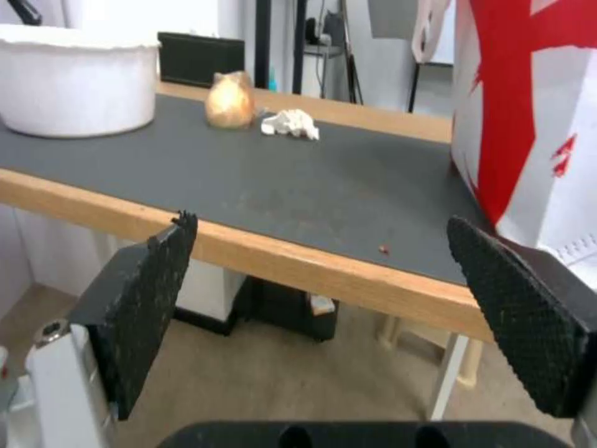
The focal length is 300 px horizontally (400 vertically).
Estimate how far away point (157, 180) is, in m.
0.340
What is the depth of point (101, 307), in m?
0.079
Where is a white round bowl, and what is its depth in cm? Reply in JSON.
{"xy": [78, 87], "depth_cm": 37.9}
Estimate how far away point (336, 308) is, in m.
1.363
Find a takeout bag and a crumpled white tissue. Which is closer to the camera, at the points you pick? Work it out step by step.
Takeout bag: pixel (528, 111), depth ≈ 23.1 cm
Crumpled white tissue: pixel (290, 124), depth ≈ 50.0 cm
Comparison: 23.1 < 50.0
Closer to the camera: takeout bag
